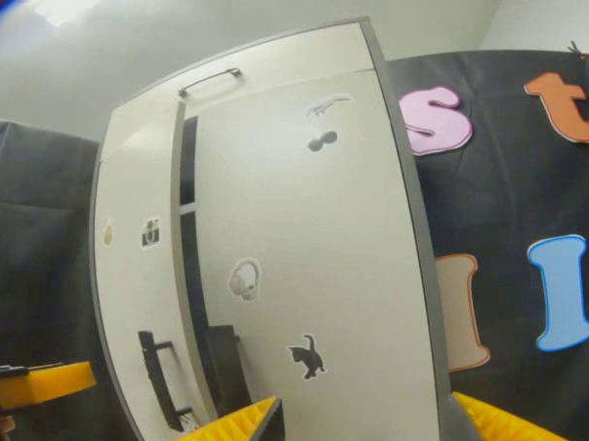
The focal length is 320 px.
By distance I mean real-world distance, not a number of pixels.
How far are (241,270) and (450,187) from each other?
496 millimetres

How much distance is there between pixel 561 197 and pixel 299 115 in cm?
56.8

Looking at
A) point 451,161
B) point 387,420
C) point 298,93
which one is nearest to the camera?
point 387,420

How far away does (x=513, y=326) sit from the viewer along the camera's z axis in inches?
19.58

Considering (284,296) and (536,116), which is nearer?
(284,296)

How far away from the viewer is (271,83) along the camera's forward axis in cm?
42.9

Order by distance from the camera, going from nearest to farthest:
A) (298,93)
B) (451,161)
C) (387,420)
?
(387,420), (298,93), (451,161)

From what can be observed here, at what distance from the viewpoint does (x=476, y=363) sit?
51.9 centimetres

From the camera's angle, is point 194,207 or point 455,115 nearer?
point 194,207

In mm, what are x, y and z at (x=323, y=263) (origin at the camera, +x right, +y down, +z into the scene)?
(31, 53, 336)

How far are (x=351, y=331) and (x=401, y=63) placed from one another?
867mm

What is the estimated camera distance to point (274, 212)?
0.371 meters

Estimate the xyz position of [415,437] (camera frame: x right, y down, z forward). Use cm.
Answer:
(12.7, 27.8, 25.6)

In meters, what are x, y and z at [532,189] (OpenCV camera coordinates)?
(0.498, -0.100, 0.532)

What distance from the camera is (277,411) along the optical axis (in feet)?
0.419

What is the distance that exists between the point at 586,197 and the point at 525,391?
0.521 metres

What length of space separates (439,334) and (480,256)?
0.379m

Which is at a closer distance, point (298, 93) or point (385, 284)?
point (385, 284)

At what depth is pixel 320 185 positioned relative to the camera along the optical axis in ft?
1.168

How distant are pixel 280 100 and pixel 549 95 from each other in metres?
0.689

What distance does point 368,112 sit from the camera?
14.04 inches

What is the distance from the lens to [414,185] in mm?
317

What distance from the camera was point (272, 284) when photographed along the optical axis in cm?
35.5
